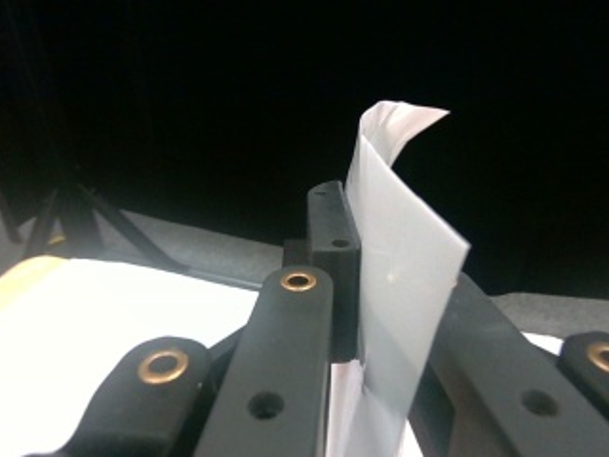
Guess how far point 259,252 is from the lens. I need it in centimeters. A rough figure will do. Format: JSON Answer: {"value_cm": 161}
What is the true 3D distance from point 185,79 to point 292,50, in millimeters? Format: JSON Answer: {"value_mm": 376}
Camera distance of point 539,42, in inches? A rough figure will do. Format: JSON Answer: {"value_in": 37}
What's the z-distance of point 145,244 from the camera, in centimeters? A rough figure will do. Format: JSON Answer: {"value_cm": 143}
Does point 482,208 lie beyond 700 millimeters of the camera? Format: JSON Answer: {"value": true}
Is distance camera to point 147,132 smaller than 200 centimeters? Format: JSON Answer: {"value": true}
